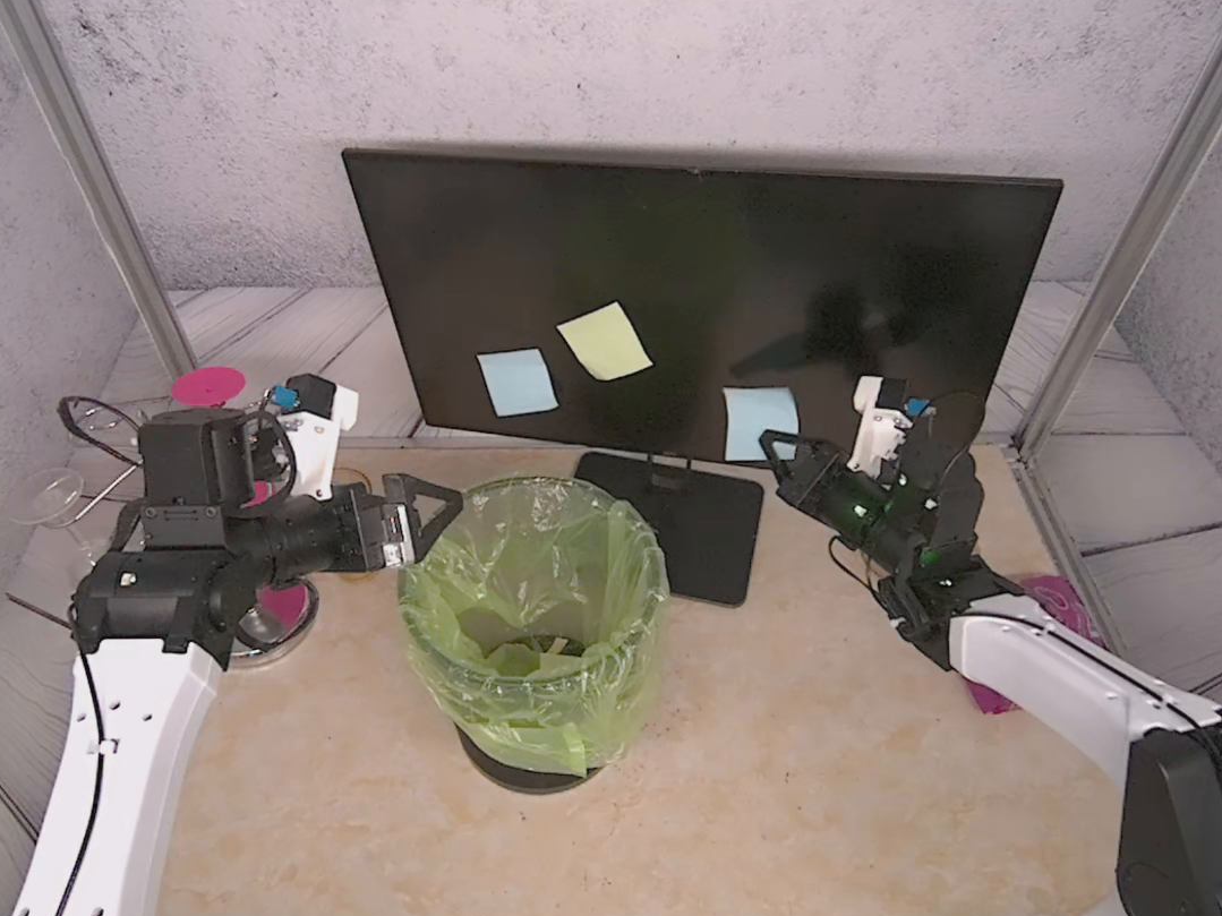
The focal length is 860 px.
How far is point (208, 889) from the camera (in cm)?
83.8
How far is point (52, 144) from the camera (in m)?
0.903
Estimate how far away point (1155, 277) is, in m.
1.004
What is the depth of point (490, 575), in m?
0.846
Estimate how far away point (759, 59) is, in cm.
87.8
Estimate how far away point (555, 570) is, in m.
0.875
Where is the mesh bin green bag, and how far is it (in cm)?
(532, 604), 89.2 cm
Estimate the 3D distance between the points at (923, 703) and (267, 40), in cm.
99.3
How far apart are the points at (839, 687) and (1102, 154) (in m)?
0.665
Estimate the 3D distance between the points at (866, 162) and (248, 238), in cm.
72.5
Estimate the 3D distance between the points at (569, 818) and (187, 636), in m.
0.533
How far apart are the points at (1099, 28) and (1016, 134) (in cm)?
11.4
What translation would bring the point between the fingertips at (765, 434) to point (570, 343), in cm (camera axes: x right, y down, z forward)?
-19.2, -9.8, 4.5
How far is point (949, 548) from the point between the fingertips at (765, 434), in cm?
22.4
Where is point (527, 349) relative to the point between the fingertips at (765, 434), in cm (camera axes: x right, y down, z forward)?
-23.8, -9.5, 6.4
